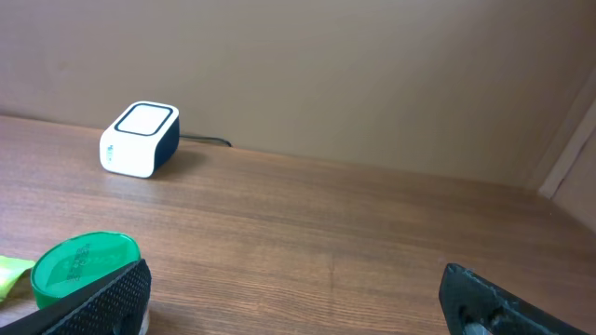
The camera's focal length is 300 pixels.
left/right shift for the pale green packet @ 17,266:
Left: 10.0 inches
the green-lidded jar @ 96,252 separation from fingertips:
7.7 inches
fingers to the pale green packet @ 17,266 forward along the tool axis:
5.4 inches
